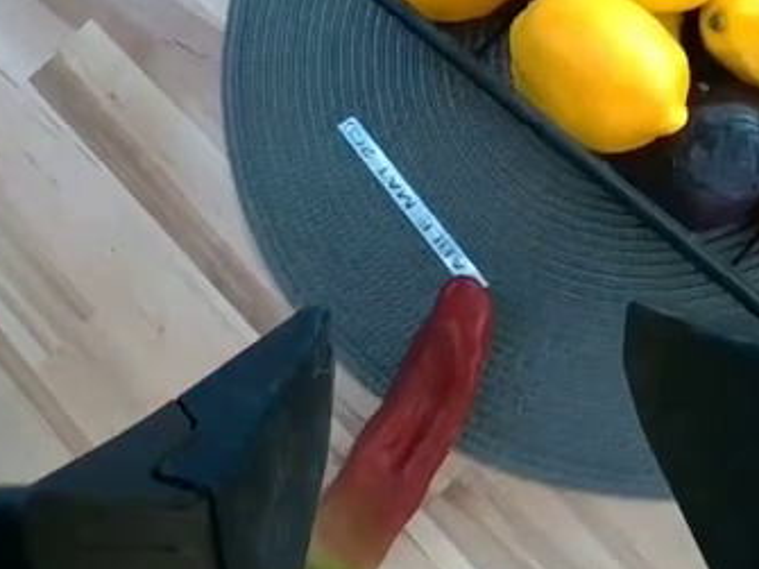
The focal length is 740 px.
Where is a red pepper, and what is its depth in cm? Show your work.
Position in the image: (372, 499)
Edge pixels: (371, 416), (442, 456)
Apparent span = sqrt((442 - 371)**2 + (456 - 416)**2) = 81 px
Real span ~ 3.2 cm
Distance = focal length * real span / apparent span = 740 * 3.2 / 81 = 29.2 cm
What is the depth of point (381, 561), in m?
0.29
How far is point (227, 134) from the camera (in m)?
0.35
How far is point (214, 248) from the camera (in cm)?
33.7
